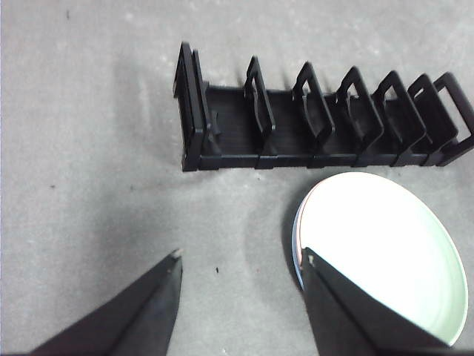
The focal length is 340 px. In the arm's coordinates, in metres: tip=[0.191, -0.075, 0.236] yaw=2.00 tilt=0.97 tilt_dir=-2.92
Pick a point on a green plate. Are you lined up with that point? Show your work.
Green plate: pixel (385, 253)
Going straight down, the gripper lands at: (175, 342)
Gap right in the image ≈ 0.233 m
Gap up in the image ≈ 0.101 m
Image right, in the arm's axes = (cos(yaw), sin(yaw)) = (cos(2.00), sin(2.00)) = (-0.416, 0.909)
Image up, in the arm's axes = (-sin(yaw), cos(yaw)) = (-0.909, -0.416)
Move = gap right × image right + gap up × image up = 0.233 × (-0.416, 0.909) + 0.101 × (-0.909, -0.416) = (-0.189, 0.170) m
New position = tip + move = (0.191, -0.075) + (-0.189, 0.170) = (0.002, 0.095) m
Length of the move = √((-0.189)² + 0.170²) = 0.254 m
Lined up (within 0.02 m)? 0.254 ≥ 0.02, so no
